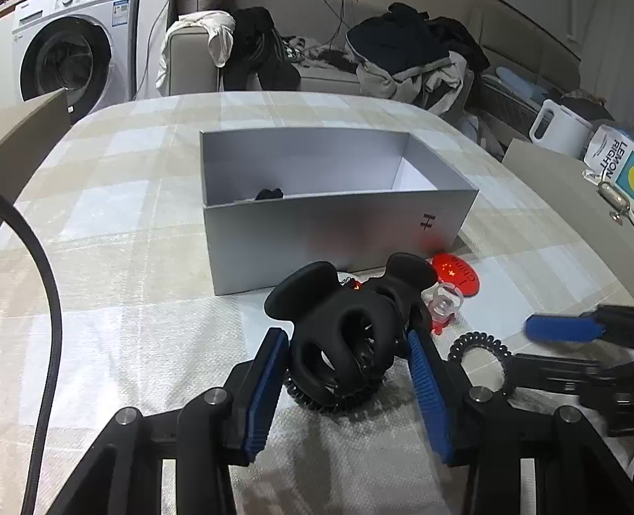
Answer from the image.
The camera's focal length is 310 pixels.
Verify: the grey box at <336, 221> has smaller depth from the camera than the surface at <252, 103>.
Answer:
yes
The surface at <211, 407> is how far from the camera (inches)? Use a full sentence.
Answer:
The distance from the camera to the surface at <211, 407> is 2.8 inches.
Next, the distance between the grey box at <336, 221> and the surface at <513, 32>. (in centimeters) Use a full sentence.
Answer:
The vector from the grey box at <336, 221> to the surface at <513, 32> has a length of 266.9 centimeters.
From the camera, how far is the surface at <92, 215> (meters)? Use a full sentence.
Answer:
The camera sees the surface at <92, 215> at a depth of 0.215 meters.
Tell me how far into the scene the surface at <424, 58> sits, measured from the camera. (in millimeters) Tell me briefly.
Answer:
The surface at <424, 58> is at a depth of 1085 millimeters.
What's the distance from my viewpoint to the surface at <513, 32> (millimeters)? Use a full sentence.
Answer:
The distance from the camera to the surface at <513, 32> is 1582 millimeters.
